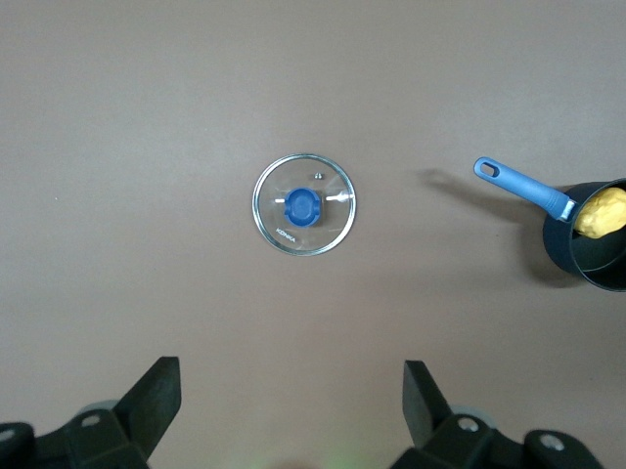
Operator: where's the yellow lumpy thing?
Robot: it's inside the dark blue pot with the blue handle.
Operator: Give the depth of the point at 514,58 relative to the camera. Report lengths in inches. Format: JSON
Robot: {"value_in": 23.7}
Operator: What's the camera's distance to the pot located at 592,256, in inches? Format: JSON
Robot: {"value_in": 24.9}
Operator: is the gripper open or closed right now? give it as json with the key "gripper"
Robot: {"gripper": "open"}
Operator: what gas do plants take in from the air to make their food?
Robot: carbon dioxide
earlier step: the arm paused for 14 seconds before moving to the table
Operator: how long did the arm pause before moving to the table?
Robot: it paused for 14 seconds.
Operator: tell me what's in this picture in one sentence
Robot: a robot gripper's two black fingers are over a plain beige surface with a clear glass lid with a blue knob and a dark blue pot holding a yellow lump.
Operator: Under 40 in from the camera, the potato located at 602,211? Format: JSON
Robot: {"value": true}
